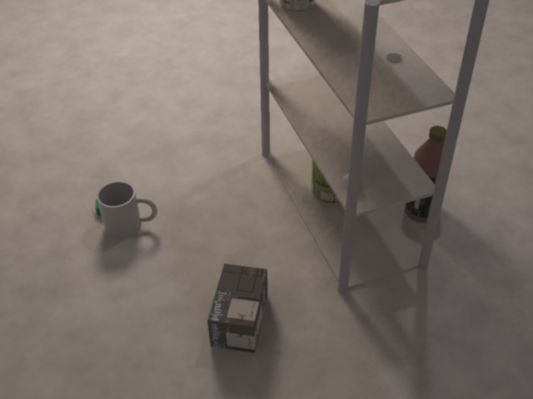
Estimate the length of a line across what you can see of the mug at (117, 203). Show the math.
Real size ≈ 10.6 cm
Edge pixels: (103, 185), (139, 229)
Size in the image = √((139 - 103)² + (229 - 185)²) = 57 px
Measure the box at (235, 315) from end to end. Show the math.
Real size ≈ 13.5 cm
Edge pixels: (228, 348), (246, 267)
Size in the image = √((246 - 228)² + (348 - 267)²) = 83 px
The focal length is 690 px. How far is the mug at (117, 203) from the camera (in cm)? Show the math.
Distance = focal length × real size / size in the image = 690 × 10.6 / 57 = 128.3 cm
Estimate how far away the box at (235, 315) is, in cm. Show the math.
Distance = focal length × real size / size in the image = 690 × 13.5 / 83 = 112.2 cm
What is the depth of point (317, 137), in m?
1.214
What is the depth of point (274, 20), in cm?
187.3
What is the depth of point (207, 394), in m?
1.065
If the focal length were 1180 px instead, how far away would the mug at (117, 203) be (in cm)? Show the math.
Distance = focal length × real size / size in the image = 1180 × 10.6 / 57 = 219.4 cm
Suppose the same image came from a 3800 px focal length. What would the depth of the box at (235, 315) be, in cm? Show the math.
Distance = focal length × real size / size in the image = 3800 × 13.5 / 83 = 618.1 cm
